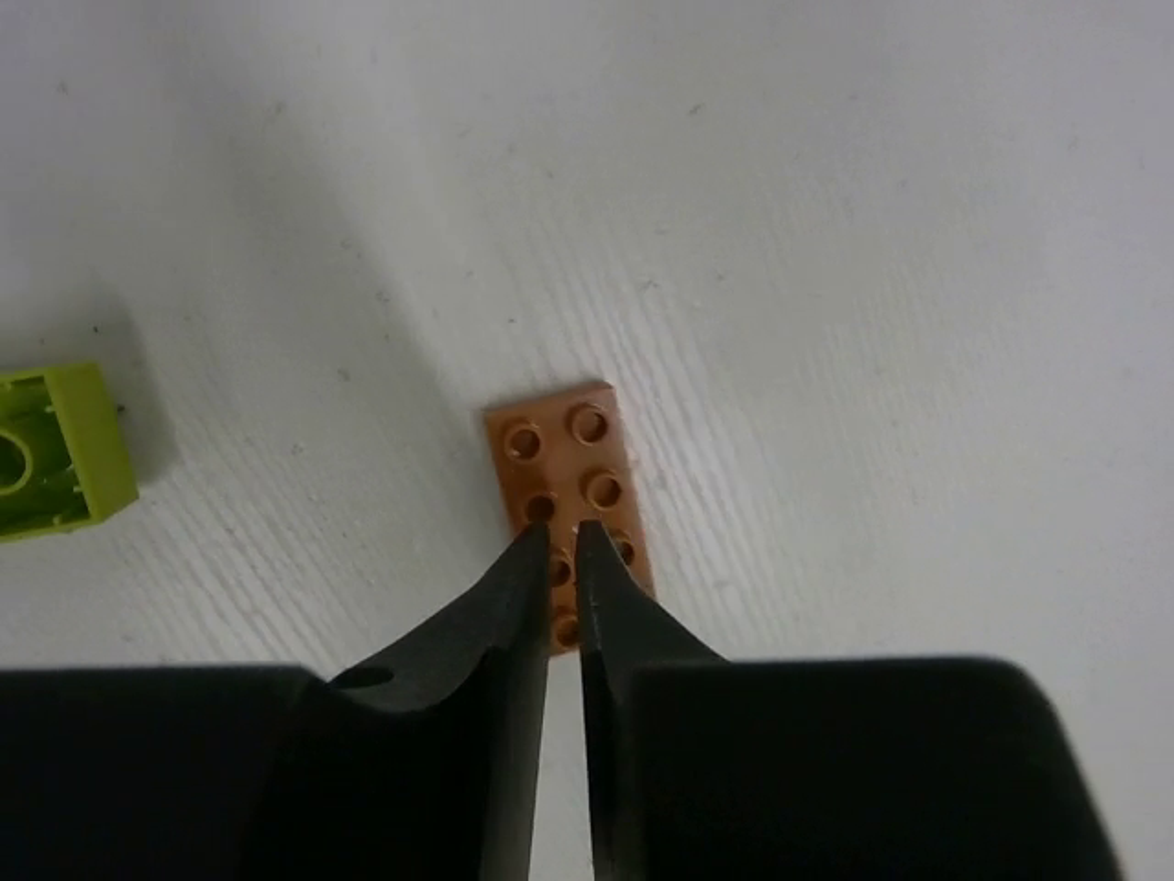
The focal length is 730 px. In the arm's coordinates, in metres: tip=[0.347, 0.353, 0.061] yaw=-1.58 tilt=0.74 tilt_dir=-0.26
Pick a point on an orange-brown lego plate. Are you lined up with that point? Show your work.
Orange-brown lego plate: at (560, 457)
Spot straight below the gripper: (545, 510)
Gap right in the picture ≈ 0.005 m
Gap up in the picture ≈ 0.013 m
Picture right, in the arm's axes = (cos(yaw), sin(yaw)) = (cos(-1.58), sin(-1.58)) = (-0.009, -1.000)
Picture up, in the arm's axes = (-sin(yaw), cos(yaw)) = (1.000, -0.009)
Move = gap right × picture right + gap up × picture up = 0.005 × (-0.009, -1.000) + 0.013 × (1.000, -0.009) = (0.013, -0.005) m
Target = tip + move = (0.347, 0.353) + (0.013, -0.005) = (0.360, 0.348) m
Distance to move = √(0.013² + (-0.005)²) = 0.014 m
Lined up (within 0.02 m)? 0.014 < 0.02, so yes
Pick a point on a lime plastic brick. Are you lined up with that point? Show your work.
Lime plastic brick: at (66, 476)
Spot straight below the gripper: (545, 510)
Gap right in the picture ≈ -0.098 m
Gap up in the picture ≈ 0.015 m
Picture right, in the arm's axes = (cos(yaw), sin(yaw)) = (cos(-1.58), sin(-1.58)) = (-0.009, -1.000)
Picture up, in the arm's axes = (-sin(yaw), cos(yaw)) = (1.000, -0.009)
Move = gap right × picture right + gap up × picture up = -0.098 × (-0.009, -1.000) + 0.015 × (1.000, -0.009) = (0.016, 0.098) m
Target = tip + move = (0.347, 0.353) + (0.016, 0.098) = (0.363, 0.451) m
Distance to move = √(0.016² + 0.098²) = 0.099 m
Lined up (within 0.02 m)? 0.099 ≥ 0.02, so no
